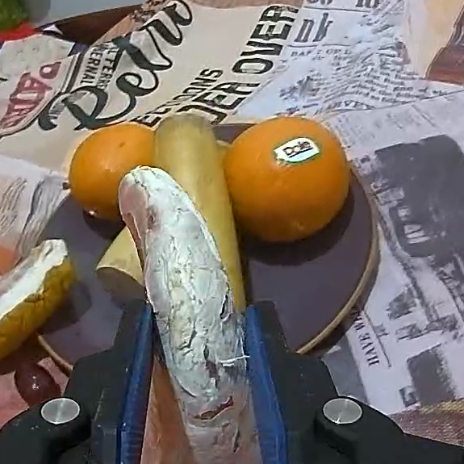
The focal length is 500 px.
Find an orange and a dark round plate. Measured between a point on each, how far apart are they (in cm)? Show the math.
Orange: pixel (286, 169), depth: about 22.9 cm
Dark round plate: pixel (313, 278), depth: about 23.6 cm
Offset across the image: about 5.5 cm
Depth offset = 23.6 - 22.9 = 0.7 cm
Total distance = sqrt(offset across the image^2 + depth offset^2) = sqrt(5.5^2 + 0.7^2) = 5.5 cm
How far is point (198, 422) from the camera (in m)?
0.104
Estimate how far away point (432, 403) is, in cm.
17.3
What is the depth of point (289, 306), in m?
0.226
